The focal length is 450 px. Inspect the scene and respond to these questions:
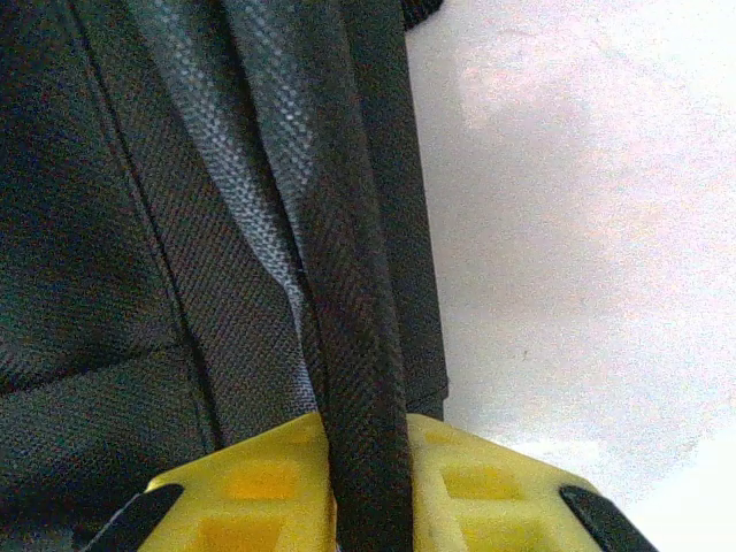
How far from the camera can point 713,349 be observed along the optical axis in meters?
0.104

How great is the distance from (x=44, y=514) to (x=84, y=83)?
0.110 m

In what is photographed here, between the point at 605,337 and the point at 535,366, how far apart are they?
0.018 metres

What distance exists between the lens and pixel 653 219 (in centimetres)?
10.1

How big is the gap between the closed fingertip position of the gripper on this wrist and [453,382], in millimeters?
39

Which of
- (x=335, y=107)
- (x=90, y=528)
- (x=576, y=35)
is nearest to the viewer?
(x=335, y=107)

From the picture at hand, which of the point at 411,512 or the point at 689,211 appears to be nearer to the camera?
the point at 411,512

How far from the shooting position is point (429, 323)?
11.6cm

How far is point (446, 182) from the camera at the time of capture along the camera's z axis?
113 millimetres

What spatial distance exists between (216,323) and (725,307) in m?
0.121

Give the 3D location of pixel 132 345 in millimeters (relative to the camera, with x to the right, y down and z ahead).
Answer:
(-61, 18, 118)

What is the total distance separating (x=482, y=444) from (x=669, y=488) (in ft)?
0.242

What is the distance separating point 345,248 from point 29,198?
0.087m

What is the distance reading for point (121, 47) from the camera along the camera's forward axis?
0.104 metres

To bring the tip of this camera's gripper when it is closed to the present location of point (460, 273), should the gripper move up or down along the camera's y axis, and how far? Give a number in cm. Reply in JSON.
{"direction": "up", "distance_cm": 3.4}

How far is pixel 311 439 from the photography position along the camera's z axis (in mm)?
78

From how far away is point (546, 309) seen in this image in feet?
0.371

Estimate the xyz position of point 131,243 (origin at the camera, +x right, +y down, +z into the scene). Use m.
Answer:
(-0.059, -0.008, 0.114)

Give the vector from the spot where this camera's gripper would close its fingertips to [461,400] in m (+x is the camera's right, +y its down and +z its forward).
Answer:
(0.025, 0.001, 0.032)

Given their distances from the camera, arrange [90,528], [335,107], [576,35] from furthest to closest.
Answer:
[90,528] > [576,35] > [335,107]

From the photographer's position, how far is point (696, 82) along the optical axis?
3.64 inches

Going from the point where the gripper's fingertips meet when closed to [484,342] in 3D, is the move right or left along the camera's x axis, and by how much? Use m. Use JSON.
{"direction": "right", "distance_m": 0.030}

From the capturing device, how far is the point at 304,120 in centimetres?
6.8

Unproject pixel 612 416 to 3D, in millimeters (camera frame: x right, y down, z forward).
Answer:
(63, 36, 115)

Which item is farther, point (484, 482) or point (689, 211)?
point (689, 211)

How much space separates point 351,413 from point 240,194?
45 millimetres
